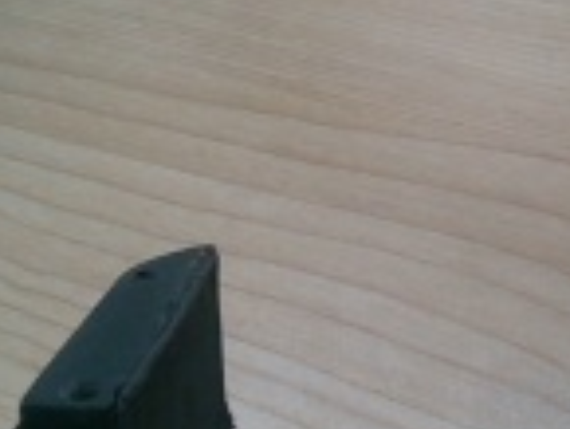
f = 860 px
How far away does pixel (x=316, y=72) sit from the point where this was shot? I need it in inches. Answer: Somewhere near 8.2 inches.
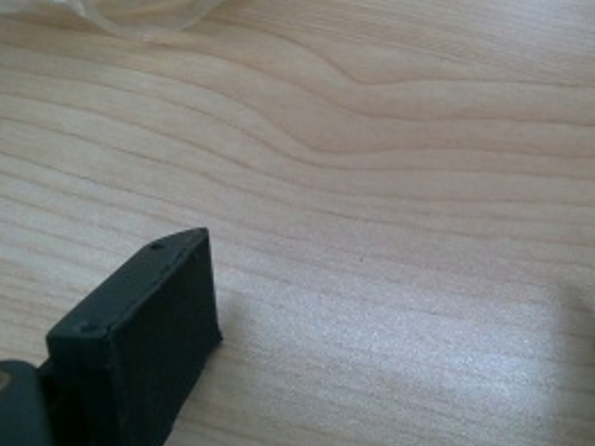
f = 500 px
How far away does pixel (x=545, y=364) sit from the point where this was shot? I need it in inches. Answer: Somewhere near 3.7 inches.
